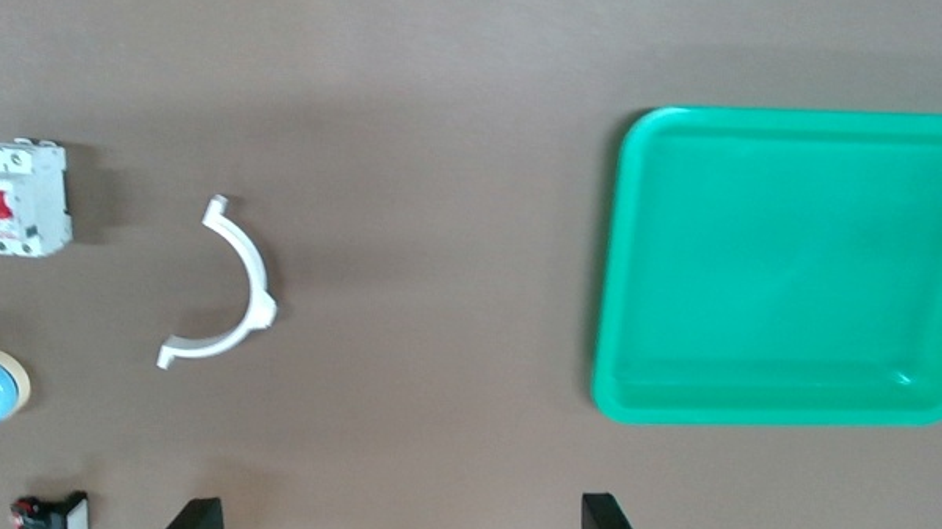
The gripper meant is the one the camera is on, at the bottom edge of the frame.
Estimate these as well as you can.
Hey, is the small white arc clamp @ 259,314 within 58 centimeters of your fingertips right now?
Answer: Yes.
